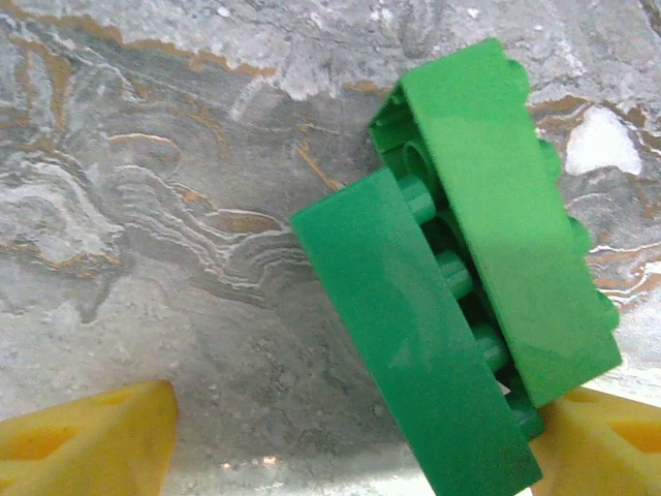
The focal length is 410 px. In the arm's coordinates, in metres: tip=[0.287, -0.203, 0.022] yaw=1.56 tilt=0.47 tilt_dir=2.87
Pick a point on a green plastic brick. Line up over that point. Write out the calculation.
Green plastic brick: at (452, 126)
Going straight down, the gripper lands at: (337, 390)
Error right in the picture ≈ 0.016 m
Error up in the picture ≈ 0.055 m
Picture right, in the arm's axes = (cos(yaw), sin(yaw)) = (cos(1.56), sin(1.56)) = (0.011, 1.000)
Picture up, in the arm's axes = (-sin(yaw), cos(yaw)) = (-1.000, 0.011)
Move = error right × picture right + error up × picture up = 0.016 × (0.011, 1.000) + 0.055 × (-1.000, 0.011) = (-0.055, 0.017) m
New position = tip + move = (0.287, -0.203) + (-0.055, 0.017) = (0.232, -0.186) m
Length of the move = √((-0.055)² + 0.017²) = 0.058 m
Already lined up (within 0.02 m)? 0.058 ≥ 0.02, so no
